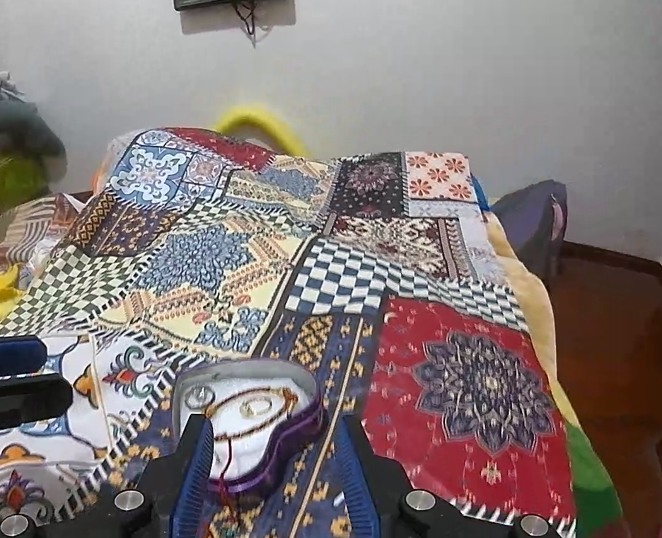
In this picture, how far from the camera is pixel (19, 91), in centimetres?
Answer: 122.1 cm.
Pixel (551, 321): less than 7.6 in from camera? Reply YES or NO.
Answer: NO.
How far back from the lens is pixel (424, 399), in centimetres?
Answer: 25.1 cm.
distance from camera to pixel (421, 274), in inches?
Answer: 16.9 in.
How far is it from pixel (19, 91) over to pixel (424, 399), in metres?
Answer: 1.977 m.
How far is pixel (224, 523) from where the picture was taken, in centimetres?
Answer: 17.8 cm.
